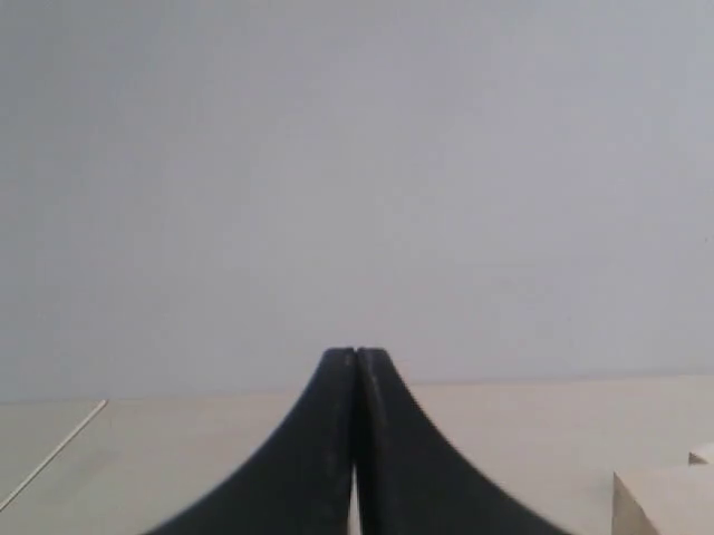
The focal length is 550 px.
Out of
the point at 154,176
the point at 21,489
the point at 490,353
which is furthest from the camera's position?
the point at 490,353

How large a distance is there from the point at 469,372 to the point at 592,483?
0.21m

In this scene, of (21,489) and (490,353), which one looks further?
(490,353)

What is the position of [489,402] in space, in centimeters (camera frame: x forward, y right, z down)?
(65.7, 15.9, 19.1)

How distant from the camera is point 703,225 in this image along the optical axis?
0.65 metres

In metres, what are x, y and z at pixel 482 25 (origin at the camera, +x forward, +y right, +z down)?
(0.598, 0.138, -0.236)

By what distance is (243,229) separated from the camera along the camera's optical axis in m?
0.66

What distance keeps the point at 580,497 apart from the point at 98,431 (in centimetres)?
52.8

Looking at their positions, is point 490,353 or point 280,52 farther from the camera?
point 490,353

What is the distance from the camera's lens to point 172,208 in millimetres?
654

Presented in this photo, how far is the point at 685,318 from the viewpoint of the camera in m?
0.68

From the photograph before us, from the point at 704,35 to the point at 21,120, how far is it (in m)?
0.76

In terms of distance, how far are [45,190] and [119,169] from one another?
93 mm

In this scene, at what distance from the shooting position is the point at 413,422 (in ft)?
0.28

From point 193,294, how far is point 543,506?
44.6 cm

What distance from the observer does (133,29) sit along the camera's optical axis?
0.60 m

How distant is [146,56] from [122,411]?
43.3 cm

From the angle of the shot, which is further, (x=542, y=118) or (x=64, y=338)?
(x=64, y=338)

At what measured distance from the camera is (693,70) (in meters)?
0.60

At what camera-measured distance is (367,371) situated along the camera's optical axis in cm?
10.3

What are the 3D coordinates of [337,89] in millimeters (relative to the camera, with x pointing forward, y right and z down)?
(617, -20, -172)

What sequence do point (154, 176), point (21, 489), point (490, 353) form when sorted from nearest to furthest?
point (21, 489) → point (154, 176) → point (490, 353)

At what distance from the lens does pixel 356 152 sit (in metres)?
0.63
